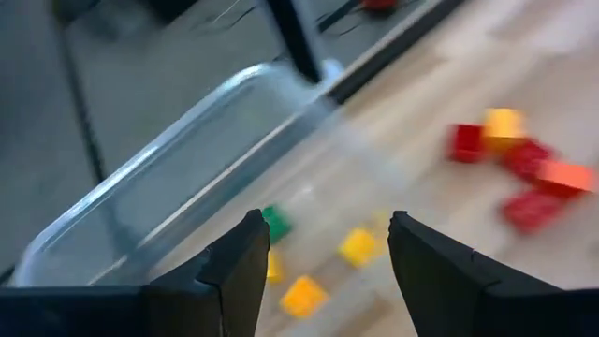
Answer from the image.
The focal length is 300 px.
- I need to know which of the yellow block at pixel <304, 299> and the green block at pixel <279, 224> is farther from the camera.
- the green block
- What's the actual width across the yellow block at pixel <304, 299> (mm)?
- around 36 mm
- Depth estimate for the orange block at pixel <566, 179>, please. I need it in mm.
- around 246 mm
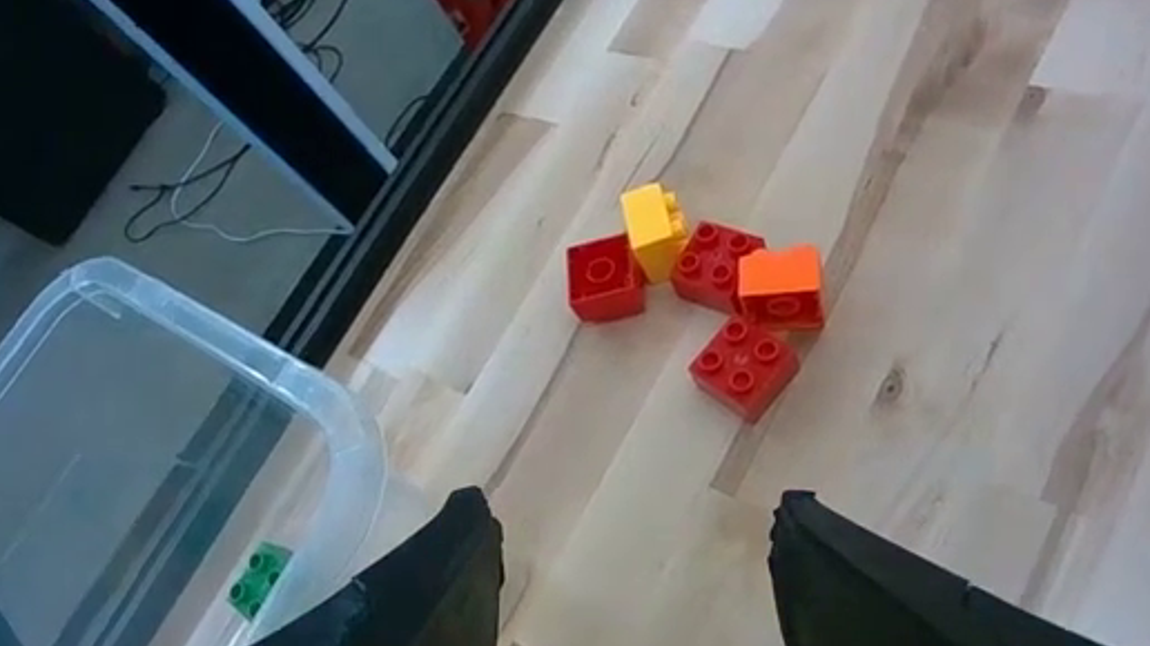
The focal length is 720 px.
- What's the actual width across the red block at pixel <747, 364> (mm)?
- around 34 mm
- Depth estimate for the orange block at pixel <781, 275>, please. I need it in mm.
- around 290 mm
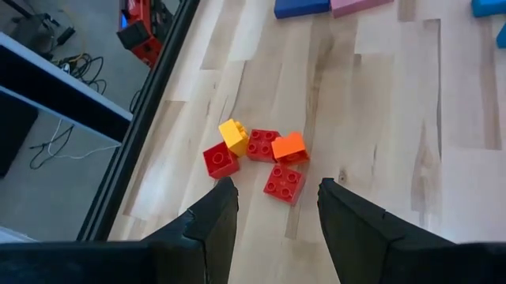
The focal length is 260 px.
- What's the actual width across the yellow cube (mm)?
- around 25 mm
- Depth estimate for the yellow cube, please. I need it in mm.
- around 288 mm
